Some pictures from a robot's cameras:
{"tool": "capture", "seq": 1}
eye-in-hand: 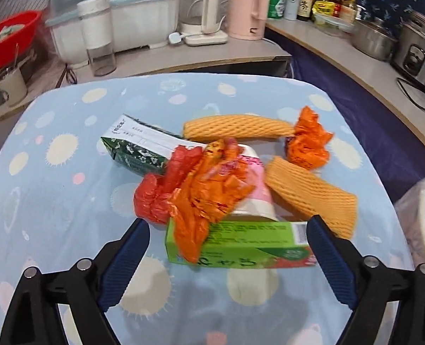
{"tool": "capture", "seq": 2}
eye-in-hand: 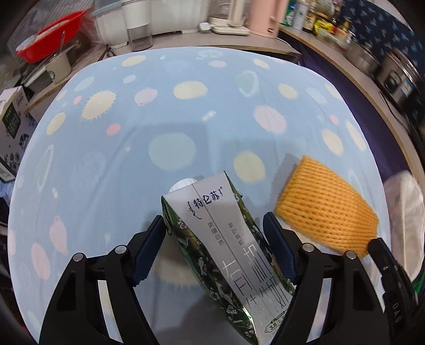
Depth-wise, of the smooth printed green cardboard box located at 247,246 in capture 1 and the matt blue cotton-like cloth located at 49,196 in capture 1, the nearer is the smooth printed green cardboard box.
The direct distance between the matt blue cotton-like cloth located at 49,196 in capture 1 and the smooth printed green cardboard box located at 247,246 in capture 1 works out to 9.9 inches.
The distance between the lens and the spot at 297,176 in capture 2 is 5.2 inches.
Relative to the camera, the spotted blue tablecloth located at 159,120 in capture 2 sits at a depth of 7.0 inches.
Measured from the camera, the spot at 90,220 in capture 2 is 4.8 inches away.
